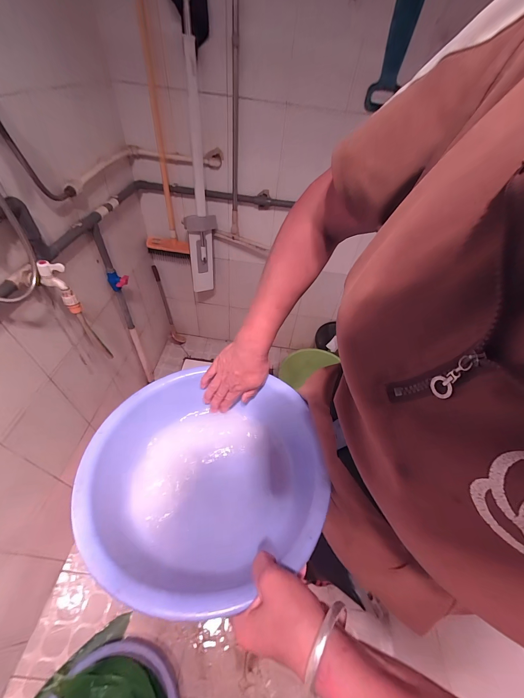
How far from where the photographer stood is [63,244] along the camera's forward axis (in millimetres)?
770

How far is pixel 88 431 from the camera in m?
0.99

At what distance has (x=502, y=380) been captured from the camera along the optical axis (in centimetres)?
13.7

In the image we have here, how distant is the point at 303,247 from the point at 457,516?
1.022 ft

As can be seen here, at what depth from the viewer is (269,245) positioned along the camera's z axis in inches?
46.54

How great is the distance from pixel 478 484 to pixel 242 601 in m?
0.25

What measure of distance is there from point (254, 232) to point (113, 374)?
848 millimetres

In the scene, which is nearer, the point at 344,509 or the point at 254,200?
the point at 344,509

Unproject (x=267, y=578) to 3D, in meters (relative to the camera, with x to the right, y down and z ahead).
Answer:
(0.006, 0.218, 0.252)

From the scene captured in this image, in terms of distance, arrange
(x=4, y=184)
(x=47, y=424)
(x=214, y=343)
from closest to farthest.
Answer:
(x=4, y=184) → (x=47, y=424) → (x=214, y=343)

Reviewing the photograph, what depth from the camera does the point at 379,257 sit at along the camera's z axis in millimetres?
216

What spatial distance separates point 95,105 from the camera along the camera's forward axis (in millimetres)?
1019

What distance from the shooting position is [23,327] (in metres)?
0.68

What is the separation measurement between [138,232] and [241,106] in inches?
23.66

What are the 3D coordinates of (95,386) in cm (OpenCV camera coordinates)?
(-63.1, 14.2, 100.6)

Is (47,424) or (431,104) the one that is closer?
(431,104)

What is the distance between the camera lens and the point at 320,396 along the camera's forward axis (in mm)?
360

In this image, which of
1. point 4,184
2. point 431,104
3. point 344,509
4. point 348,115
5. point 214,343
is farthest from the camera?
point 214,343

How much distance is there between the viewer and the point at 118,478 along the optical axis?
15.82 inches

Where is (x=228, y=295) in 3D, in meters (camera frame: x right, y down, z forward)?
(-0.184, -0.294, 1.450)

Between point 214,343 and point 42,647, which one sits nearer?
point 42,647

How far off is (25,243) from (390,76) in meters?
1.14

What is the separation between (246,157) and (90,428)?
1.21 m
